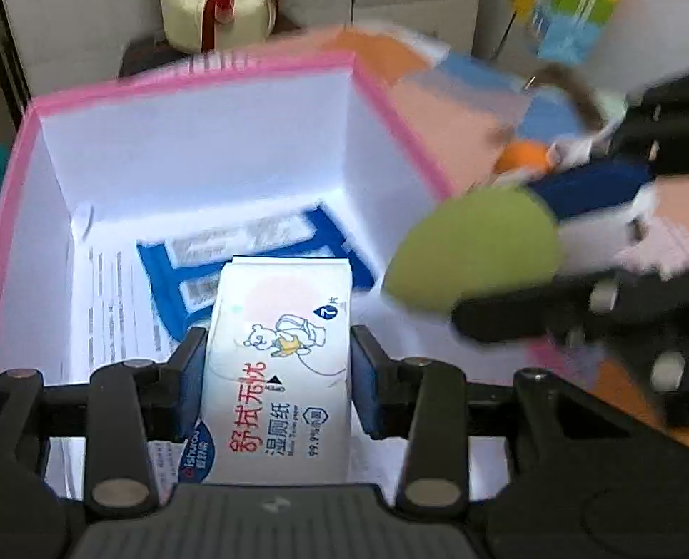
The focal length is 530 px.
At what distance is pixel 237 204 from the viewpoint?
0.361 metres

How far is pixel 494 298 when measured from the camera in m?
0.134

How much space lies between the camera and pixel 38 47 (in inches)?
32.13

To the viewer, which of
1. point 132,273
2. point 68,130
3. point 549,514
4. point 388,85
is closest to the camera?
point 549,514

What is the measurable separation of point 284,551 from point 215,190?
0.318 meters

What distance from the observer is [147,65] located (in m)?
0.787

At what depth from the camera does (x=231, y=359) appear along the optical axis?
13.8 centimetres

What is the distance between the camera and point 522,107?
465 mm

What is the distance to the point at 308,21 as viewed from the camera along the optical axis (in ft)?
3.338

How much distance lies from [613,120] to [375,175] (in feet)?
1.084

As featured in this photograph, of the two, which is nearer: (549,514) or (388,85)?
(549,514)

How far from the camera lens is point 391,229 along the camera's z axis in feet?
1.007

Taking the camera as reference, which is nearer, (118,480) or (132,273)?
(118,480)

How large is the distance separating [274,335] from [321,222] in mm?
204

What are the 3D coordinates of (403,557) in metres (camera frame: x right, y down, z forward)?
(0.008, 0.032, 0.055)

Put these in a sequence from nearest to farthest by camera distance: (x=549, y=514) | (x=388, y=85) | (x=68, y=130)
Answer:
(x=549, y=514), (x=68, y=130), (x=388, y=85)

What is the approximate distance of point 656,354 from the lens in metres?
0.099

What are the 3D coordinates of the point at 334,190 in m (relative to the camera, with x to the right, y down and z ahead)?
(-0.007, -0.064, 0.377)

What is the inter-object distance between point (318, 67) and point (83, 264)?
0.197 meters

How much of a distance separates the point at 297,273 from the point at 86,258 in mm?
225

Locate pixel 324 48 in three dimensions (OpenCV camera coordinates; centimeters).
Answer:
(-1.8, -25.0, 54.1)

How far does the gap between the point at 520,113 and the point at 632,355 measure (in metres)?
0.390

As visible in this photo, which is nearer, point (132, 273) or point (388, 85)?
point (132, 273)
